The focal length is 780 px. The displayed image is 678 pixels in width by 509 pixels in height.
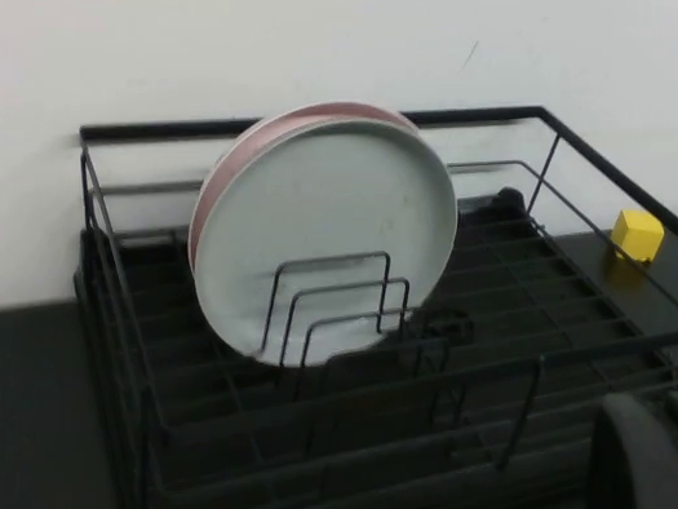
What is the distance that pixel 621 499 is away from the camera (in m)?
0.10

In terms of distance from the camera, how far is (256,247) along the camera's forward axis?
59.0 cm

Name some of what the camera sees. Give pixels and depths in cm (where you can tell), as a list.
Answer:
- rack (251, 129)
- plate (329, 225): 60.8 cm

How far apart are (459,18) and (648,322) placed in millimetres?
339

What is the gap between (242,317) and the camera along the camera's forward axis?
611 millimetres

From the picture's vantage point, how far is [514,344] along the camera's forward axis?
2.269 feet

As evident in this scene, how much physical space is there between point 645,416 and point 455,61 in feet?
2.13

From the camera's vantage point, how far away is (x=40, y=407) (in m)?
0.58

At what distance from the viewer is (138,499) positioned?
462 millimetres

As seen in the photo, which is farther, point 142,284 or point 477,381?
point 142,284

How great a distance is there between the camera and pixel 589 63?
2.488 ft

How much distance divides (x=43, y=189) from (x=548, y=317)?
463 millimetres

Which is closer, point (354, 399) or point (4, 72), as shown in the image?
point (354, 399)

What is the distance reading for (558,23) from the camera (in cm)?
72.4

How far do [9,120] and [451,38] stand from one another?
1.241 ft

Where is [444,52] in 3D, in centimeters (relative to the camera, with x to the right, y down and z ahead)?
(9.6, -18.3, 70.6)

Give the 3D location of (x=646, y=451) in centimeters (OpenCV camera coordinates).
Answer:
(3.6, 2.3, 9.1)
